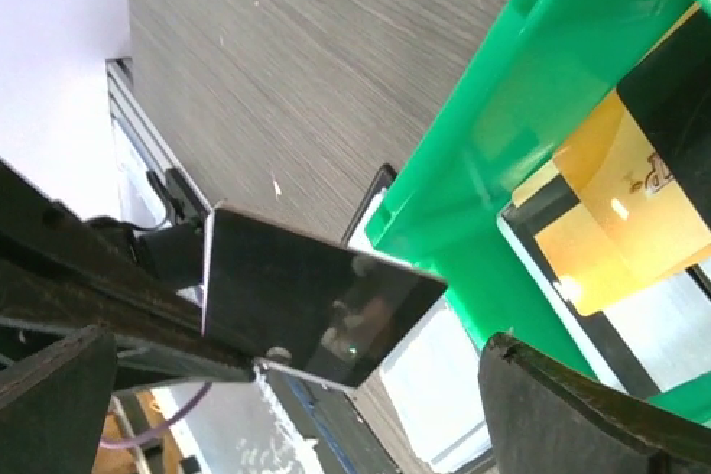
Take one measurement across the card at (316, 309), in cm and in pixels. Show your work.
Real size ≈ 5.4 cm
Edges: (204, 274), (405, 337)
Size in pixels = sqrt((405 - 204)^2 + (337 - 274)^2) = 211 px
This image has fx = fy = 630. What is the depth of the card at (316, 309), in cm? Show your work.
Depth = focal length * real size / size in pixels = 630 * 5.4 / 211 = 16.1 cm
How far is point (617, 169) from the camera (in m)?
0.197
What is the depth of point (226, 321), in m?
0.186
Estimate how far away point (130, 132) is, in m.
0.763
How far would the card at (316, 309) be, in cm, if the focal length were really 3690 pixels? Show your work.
Depth = focal length * real size / size in pixels = 3690 * 5.4 / 211 = 94.4 cm
